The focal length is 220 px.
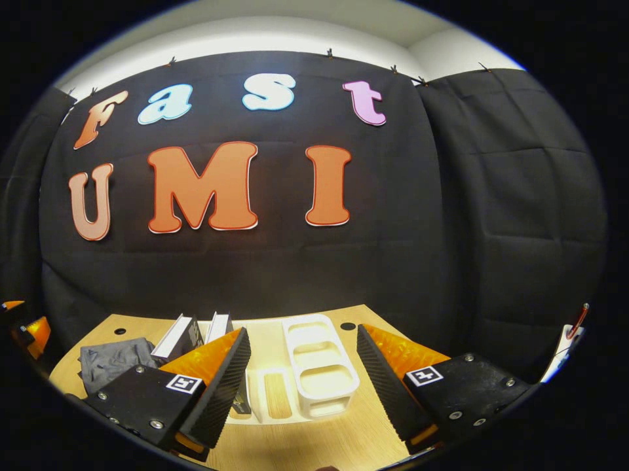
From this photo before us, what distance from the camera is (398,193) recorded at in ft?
2.489

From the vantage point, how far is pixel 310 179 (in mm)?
654

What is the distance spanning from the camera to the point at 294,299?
28.35 inches

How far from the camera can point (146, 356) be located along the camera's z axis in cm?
32.6

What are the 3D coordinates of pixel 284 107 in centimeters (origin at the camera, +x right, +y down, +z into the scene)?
(-9.0, -49.7, 58.6)

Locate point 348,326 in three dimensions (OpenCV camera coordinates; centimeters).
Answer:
(12.4, 35.8, 66.2)

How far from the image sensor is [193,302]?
23.98 inches

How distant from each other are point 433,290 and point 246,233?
0.898 meters

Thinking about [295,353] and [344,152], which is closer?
[295,353]

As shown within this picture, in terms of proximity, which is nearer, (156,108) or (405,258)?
(156,108)

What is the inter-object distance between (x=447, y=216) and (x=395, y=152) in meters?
0.395

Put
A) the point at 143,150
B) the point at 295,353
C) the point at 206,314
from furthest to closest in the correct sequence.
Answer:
the point at 206,314 → the point at 143,150 → the point at 295,353

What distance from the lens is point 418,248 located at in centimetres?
82.9

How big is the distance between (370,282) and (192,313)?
0.693 metres

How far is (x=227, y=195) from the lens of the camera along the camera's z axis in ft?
1.898

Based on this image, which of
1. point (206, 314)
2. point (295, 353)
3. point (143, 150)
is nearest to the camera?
point (295, 353)

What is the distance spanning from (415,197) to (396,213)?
5.06 inches

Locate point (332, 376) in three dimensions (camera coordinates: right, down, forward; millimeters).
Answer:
(38, 267, 276)

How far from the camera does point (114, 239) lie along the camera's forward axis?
470mm

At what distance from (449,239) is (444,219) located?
0.103 meters

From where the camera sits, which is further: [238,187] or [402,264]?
[402,264]

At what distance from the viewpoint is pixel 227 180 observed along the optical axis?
1.868ft

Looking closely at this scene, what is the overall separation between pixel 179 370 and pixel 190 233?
0.592 metres
